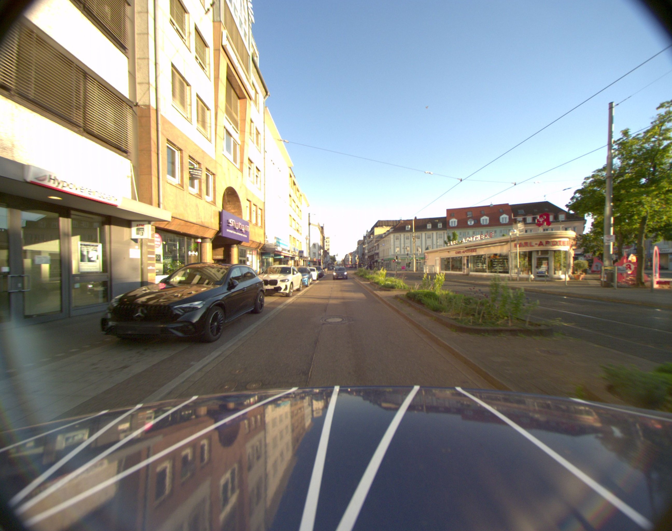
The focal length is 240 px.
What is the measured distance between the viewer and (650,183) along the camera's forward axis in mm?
13593

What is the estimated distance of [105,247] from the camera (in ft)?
24.5

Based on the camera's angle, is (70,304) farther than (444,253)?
No

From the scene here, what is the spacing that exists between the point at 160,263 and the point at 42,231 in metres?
3.67

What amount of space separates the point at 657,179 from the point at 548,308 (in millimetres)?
13638

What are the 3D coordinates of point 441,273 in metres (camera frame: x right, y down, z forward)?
(16.05, 0.82, 36.52)

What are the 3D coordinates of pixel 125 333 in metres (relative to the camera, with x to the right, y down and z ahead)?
(-3.58, 1.10, 3.99)

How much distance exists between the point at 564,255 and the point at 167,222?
29.1 meters

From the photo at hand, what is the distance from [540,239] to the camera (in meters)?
19.5

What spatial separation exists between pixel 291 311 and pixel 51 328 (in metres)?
6.19

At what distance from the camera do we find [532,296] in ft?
39.0

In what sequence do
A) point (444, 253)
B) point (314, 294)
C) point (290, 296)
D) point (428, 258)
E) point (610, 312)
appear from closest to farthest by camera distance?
point (610, 312) → point (290, 296) → point (314, 294) → point (444, 253) → point (428, 258)

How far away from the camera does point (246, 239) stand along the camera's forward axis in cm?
1668

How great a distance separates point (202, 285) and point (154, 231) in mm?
5262

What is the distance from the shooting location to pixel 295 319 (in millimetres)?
7530

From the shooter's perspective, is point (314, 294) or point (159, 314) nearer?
point (159, 314)

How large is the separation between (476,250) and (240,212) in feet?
82.8

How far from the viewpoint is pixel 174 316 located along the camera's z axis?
4275 millimetres

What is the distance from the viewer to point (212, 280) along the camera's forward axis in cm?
742

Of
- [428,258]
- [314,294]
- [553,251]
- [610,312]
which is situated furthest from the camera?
[428,258]

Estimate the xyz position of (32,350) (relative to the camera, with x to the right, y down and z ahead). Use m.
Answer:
(-5.79, 1.56, 4.49)

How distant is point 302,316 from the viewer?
791 cm

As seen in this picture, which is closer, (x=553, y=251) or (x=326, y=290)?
(x=326, y=290)
